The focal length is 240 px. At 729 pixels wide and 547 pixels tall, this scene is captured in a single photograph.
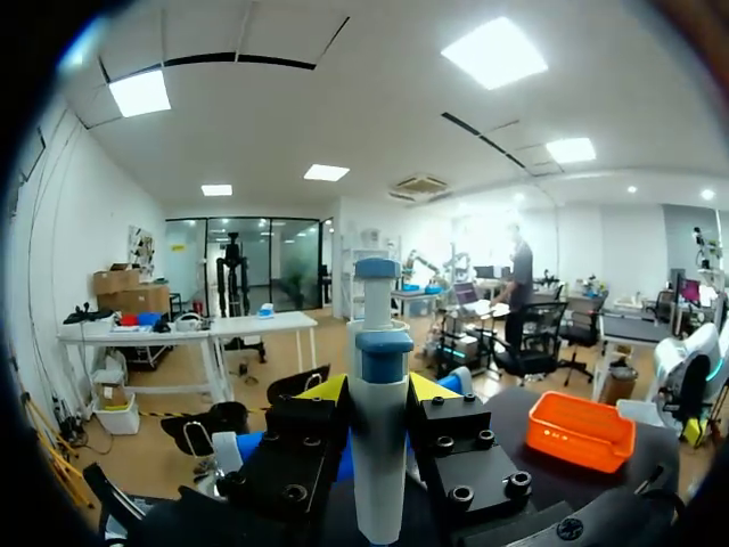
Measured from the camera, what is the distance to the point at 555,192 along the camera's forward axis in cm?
317.3

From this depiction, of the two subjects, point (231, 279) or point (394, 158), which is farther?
point (394, 158)

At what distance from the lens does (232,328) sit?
4.811ft

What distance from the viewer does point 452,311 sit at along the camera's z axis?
80.90 inches

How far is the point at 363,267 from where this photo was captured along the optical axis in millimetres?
90

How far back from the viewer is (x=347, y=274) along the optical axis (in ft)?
15.799

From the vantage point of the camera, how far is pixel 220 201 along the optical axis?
4259 millimetres

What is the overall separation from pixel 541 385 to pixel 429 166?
3.196 m

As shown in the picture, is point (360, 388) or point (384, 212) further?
point (384, 212)

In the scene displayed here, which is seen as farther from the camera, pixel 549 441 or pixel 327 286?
pixel 327 286

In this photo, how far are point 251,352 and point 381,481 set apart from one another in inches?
132.55

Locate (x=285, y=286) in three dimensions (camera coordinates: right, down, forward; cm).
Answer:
(-220.1, 2.6, 556.9)

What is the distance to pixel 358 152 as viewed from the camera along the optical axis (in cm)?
280.3

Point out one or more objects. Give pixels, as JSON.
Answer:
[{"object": "pipette", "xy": [377, 455]}]

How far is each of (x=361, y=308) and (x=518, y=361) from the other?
3557 mm

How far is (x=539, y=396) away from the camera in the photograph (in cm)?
58.7

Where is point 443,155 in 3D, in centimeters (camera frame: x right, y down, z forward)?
(89.6, -173.7, 281.6)

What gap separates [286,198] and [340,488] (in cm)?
533.3
